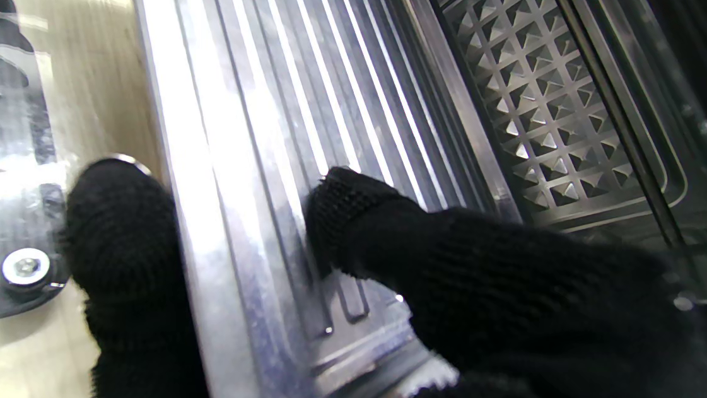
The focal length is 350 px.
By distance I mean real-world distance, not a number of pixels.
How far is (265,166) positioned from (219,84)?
2.9 cm

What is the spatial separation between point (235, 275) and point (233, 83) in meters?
0.061

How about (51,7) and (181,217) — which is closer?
(181,217)

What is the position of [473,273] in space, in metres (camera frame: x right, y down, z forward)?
(0.023, 0.014, 0.065)

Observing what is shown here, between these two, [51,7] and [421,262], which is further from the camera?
[51,7]

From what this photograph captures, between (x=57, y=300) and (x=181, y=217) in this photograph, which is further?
(x=57, y=300)

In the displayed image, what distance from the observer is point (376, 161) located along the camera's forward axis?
150mm

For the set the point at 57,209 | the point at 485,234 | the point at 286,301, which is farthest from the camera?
the point at 57,209

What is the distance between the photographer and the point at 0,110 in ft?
0.419

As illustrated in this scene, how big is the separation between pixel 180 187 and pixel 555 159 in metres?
0.266

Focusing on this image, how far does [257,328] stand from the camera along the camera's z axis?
0.292ft

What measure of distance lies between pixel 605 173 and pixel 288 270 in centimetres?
24.3

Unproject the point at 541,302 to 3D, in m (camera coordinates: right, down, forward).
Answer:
(0.031, 0.017, 0.058)

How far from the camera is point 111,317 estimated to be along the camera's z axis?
75 mm

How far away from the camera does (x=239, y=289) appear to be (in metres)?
0.089

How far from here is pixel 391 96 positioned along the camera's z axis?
17.7 cm

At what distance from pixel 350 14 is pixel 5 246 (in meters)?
0.173

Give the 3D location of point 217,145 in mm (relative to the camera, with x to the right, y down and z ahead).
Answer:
(-39, -15, 98)

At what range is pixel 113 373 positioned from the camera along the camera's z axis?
76mm

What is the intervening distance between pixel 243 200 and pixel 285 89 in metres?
0.052

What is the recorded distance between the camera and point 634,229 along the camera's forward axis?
23.3 centimetres

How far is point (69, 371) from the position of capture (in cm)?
12.0

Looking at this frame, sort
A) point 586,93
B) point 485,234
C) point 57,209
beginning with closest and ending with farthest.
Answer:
point 485,234
point 57,209
point 586,93
